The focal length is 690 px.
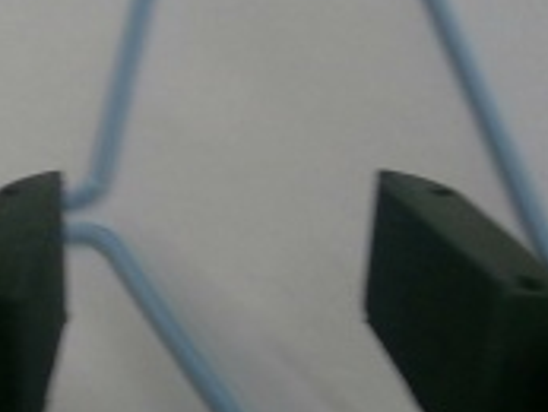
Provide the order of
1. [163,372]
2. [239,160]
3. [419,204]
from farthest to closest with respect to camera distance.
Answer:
1. [239,160]
2. [163,372]
3. [419,204]

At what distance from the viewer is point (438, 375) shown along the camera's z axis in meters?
0.087

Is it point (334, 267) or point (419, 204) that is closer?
point (419, 204)

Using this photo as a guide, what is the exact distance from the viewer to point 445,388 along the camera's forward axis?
0.281 feet

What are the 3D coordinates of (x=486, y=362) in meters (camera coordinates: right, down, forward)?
(0.022, 0.017, 0.078)

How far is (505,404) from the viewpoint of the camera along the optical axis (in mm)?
79

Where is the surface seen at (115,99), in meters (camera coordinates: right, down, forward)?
(-0.042, -0.028, 0.177)

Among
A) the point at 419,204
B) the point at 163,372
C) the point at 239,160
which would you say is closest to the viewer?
the point at 419,204

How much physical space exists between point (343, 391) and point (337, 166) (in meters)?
0.054

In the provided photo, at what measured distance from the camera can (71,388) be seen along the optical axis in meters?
0.150

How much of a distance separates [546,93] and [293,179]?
0.222 feet

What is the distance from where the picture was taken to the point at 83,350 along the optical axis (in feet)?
0.504

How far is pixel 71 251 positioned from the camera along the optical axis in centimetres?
16.1

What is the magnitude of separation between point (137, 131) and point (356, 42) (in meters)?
0.063

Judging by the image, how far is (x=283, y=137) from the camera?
0.177m

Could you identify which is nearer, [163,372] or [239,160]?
[163,372]

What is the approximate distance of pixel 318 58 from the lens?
0.186 m

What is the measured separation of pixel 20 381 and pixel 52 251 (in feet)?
0.062

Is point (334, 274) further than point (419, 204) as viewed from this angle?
Yes

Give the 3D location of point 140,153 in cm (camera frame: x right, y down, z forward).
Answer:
(-3.4, -1.3, 17.3)

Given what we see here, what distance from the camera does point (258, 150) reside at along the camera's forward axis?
17.5 cm

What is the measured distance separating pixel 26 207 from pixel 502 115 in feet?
0.436

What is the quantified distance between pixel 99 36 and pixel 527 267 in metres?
0.139
